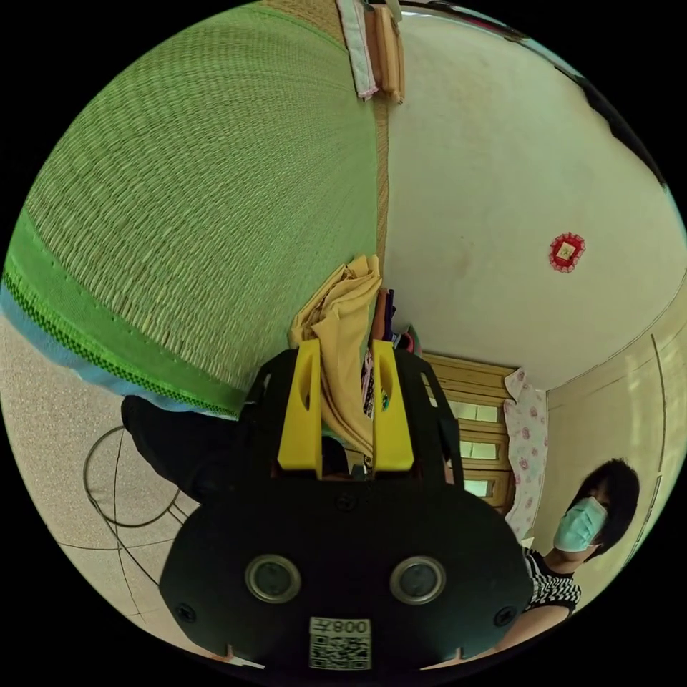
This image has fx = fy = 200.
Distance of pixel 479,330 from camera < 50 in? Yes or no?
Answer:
No.
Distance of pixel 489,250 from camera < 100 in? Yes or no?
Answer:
Yes.
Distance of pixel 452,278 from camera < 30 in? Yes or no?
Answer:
No.
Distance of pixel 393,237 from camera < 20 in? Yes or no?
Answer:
No.
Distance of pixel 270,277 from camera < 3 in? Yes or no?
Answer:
No.
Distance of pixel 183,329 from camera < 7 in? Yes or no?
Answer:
Yes.
